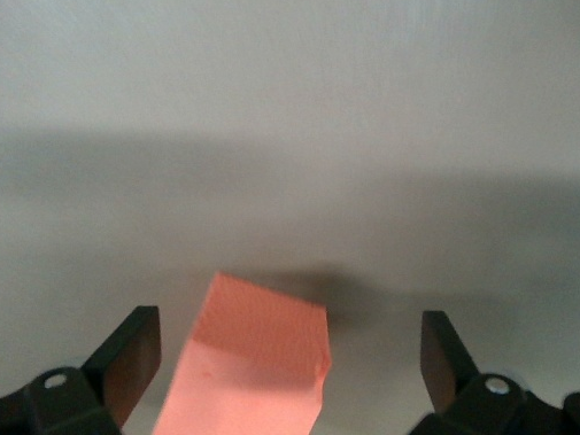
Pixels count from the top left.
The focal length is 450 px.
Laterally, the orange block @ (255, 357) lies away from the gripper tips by 0.012m left.
